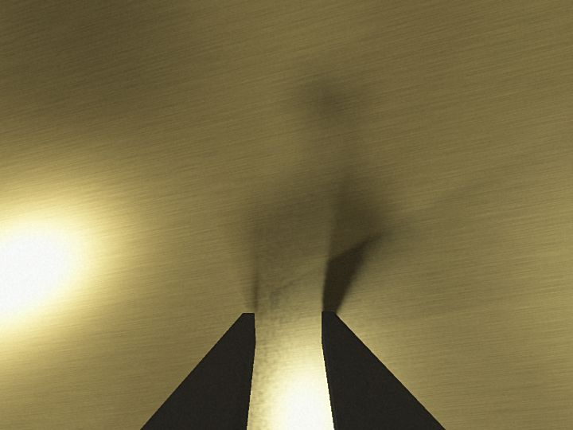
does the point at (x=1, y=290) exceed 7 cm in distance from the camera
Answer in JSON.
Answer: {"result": true}
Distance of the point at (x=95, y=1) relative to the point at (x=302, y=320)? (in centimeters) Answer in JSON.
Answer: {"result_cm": 14.2}
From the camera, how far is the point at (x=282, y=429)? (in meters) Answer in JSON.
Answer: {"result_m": 0.173}
